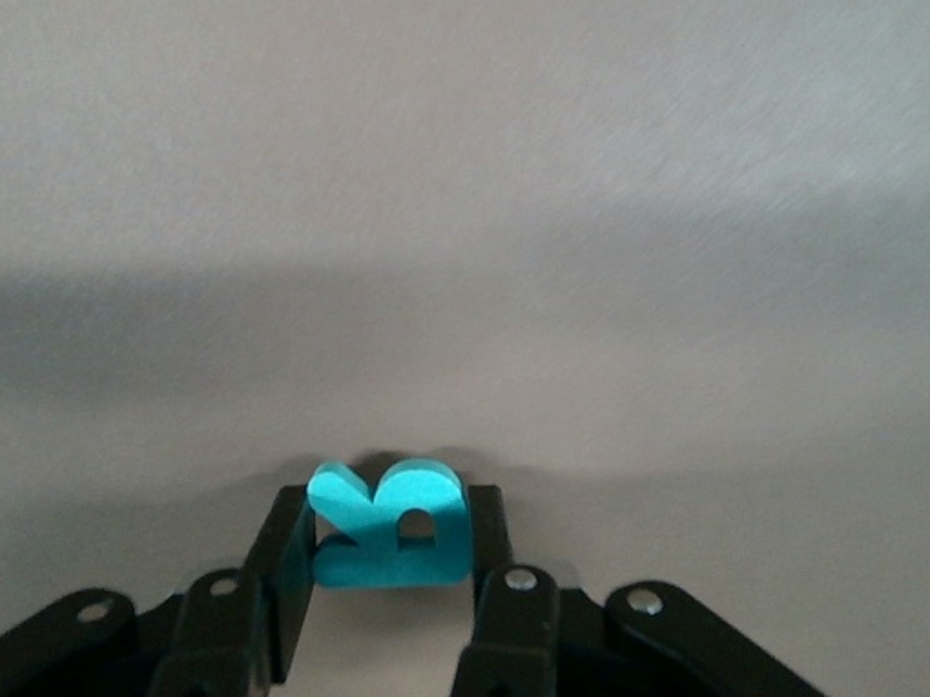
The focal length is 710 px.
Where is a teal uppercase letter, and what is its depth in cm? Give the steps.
Location: (365, 555)
Edge pixels: (333, 525), (470, 522)
Apparent span = sqrt((470 - 333)^2 + (525 - 522)^2) = 137 px
Actual span ≈ 2.8 cm
Depth = focal length * actual span / apparent span = 710 * 2.8 / 137 = 14.5 cm
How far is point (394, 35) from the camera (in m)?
0.17
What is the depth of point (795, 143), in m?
0.17
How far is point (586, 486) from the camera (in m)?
0.17
